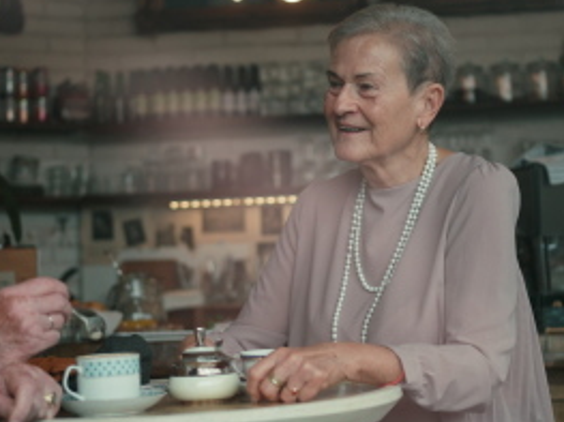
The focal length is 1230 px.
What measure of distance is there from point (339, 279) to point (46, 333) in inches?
31.8

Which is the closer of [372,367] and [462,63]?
[372,367]

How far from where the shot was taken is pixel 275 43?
317 inches

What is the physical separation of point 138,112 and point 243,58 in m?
0.77

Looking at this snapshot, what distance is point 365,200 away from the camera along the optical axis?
260 cm

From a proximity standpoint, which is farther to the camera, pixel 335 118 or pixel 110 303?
pixel 110 303

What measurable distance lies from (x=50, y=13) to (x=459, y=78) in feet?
8.97

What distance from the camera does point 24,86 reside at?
25.9ft

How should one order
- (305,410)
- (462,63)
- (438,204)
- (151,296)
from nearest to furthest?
(305,410)
(438,204)
(151,296)
(462,63)

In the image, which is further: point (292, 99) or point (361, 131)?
point (292, 99)

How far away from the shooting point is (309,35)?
26.3 feet

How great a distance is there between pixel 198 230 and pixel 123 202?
52cm

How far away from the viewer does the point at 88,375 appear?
1.87 m

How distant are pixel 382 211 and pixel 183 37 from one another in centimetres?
574

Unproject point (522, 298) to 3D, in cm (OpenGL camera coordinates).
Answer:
(48, -18, -248)

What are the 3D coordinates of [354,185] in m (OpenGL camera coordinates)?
(0.16, 0.06, -2.66)

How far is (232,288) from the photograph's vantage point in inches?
306

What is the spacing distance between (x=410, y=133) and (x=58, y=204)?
571 cm

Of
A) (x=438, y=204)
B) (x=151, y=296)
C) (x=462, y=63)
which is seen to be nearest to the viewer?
(x=438, y=204)

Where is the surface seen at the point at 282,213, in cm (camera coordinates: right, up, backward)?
(0, -1, -791)

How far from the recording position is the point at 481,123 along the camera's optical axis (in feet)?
24.9

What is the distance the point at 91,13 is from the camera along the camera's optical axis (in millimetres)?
8232

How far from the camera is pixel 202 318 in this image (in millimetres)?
7434
